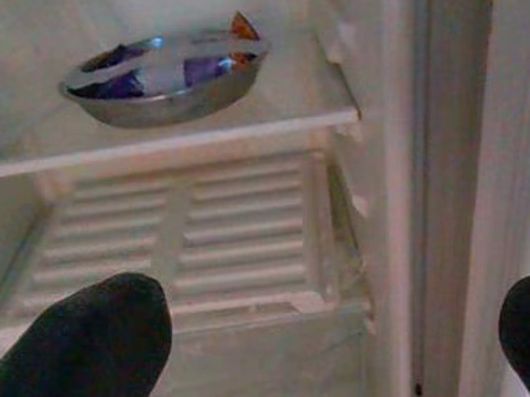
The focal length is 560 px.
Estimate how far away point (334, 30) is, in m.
0.39
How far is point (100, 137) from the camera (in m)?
0.39
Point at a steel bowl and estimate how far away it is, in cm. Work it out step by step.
Location: (201, 99)
Opposite edges: (83, 108), (253, 82)
Apparent span = sqrt((253 - 83)**2 + (108 - 82)**2) = 172 px
Actual span ~ 12.1 cm
Distance = focal length * actual span / apparent span = 560 * 12.1 / 172 = 39.4 cm
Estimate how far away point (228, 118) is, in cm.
38.0
